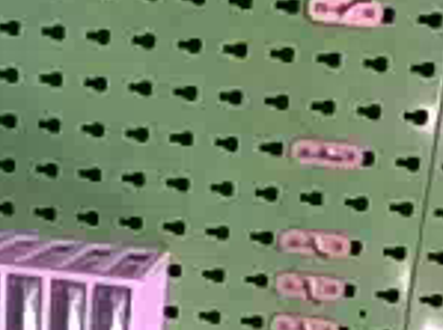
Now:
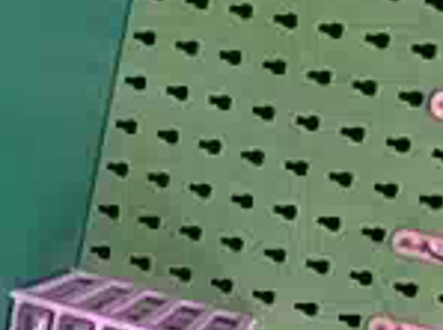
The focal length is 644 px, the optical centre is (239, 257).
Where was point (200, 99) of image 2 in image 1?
[78, 36]
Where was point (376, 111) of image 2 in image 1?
[255, 24]
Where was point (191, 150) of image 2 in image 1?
[78, 90]
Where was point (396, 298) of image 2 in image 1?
[304, 209]
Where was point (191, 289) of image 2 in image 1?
[101, 232]
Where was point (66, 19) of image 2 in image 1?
out of view
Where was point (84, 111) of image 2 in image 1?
out of view
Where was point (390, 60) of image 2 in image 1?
out of view
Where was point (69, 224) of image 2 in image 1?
out of view
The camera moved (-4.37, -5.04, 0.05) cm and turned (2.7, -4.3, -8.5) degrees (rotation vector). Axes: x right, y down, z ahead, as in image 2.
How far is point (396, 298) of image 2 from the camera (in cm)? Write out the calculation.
Match in image 1: (304, 209)
Lens distortion: small
Without the rotation = (304, 209) rotated by (-2.7, 4.3, 8.5) degrees = (357, 253)
Disparity in y = 253 − 298 = -45 px
Pixels from centre = 253 − 257 = -4 px
Depth = (focal length × move down − pixels from centre × move ahead) / disparity = (644 × (-5.04) − (-4) × 0.05) / (-45) = (-3245.76 − (-0.2)) / (-45) = -3245.56 / (-45) = 72.1 cm
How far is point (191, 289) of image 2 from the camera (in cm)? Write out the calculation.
Match in image 1: (101, 232)
Lens distortion: small
Without the rotation = (101, 232) rotated by (-2.7, 4.3, 8.5) degrees = (154, 246)
Disparity in y = 246 − 289 = -43 px
Pixels from centre = 246 − 257 = -11 px
Depth = (focal length × move down − pixels from centre × move ahead) / disparity = (644 × (-5.04) − (-11) × 0.05) / (-43) = (-3245.76 − (-0.55)) / (-43) = -3245.21 / (-43) = 75.5 cm
